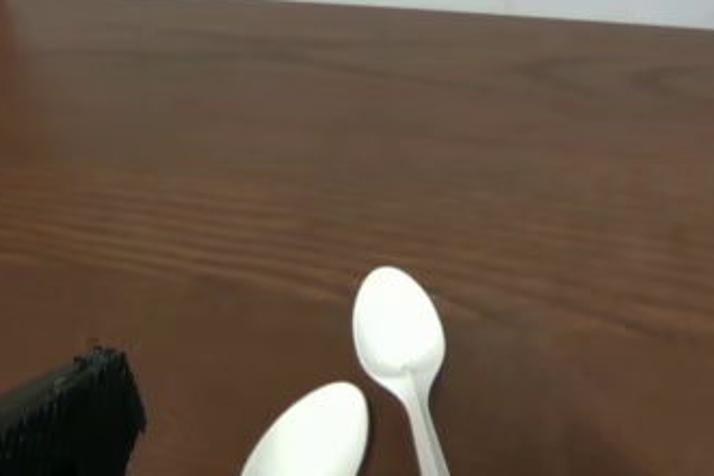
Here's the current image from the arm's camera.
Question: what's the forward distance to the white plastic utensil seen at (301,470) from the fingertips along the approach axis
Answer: 0.103 m

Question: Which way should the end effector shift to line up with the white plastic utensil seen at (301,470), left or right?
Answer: Left

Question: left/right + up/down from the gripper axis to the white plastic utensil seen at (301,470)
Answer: Left by 0.055 m; down by 0.146 m

